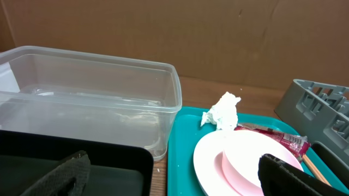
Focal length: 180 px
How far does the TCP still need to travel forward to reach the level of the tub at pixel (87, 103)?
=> 135 millimetres
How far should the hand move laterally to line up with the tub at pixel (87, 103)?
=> 115 millimetres left
